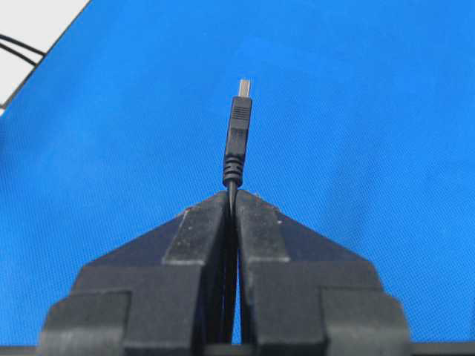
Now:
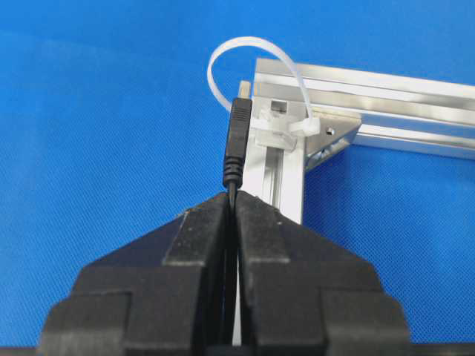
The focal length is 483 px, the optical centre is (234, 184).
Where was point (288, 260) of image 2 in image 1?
on the gripper
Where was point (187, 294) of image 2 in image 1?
on the gripper
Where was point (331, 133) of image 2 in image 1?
out of view
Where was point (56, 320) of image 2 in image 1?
on the gripper
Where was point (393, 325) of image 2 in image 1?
on the gripper
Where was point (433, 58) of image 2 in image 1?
out of view
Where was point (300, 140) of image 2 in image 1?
out of view
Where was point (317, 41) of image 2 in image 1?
out of view
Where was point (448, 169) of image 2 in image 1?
out of view
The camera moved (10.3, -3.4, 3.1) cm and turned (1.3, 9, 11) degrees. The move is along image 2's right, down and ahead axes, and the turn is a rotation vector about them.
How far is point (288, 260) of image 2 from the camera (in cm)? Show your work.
Same point in image 1: it moves with the camera, so can't triangulate
Depth ≈ 9.7 cm
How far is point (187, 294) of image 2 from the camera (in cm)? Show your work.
Same point in image 1: it moves with the camera, so can't triangulate
Depth ≈ 8.4 cm
